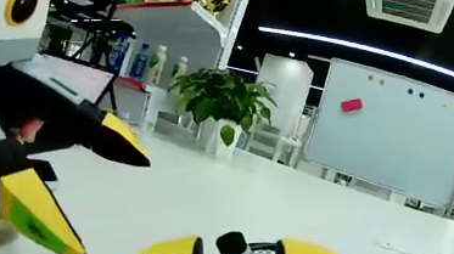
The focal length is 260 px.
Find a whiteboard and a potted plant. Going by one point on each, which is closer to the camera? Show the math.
Whiteboard: pixel (404, 141), depth ~ 112.1 cm
Potted plant: pixel (218, 97), depth ~ 85.1 cm
Depths: 85.1 < 112.1
Closer: potted plant
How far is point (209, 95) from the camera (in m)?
0.86
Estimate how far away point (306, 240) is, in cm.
38.2
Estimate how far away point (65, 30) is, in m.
5.33
